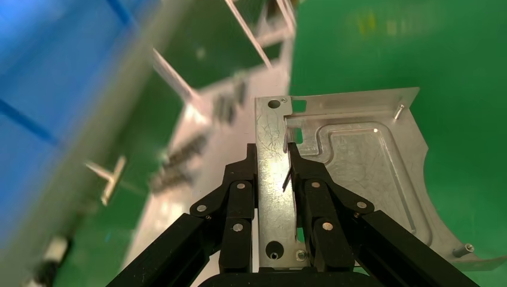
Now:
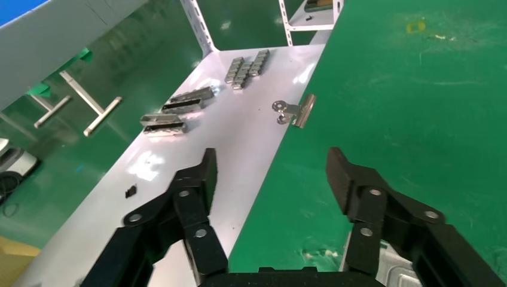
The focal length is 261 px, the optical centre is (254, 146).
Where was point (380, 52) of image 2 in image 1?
[342, 60]
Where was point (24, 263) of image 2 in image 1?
out of view
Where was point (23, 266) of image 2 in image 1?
out of view
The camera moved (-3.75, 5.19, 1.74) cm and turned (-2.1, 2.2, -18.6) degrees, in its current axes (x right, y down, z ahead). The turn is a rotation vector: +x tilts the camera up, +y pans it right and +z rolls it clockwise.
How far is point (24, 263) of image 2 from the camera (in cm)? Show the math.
Same point in image 1: out of view, so can't triangulate
Estimated depth ≈ 55.4 cm
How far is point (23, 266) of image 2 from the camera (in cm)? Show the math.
Same point in image 1: out of view, so can't triangulate
Estimated depth ≈ 55.2 cm
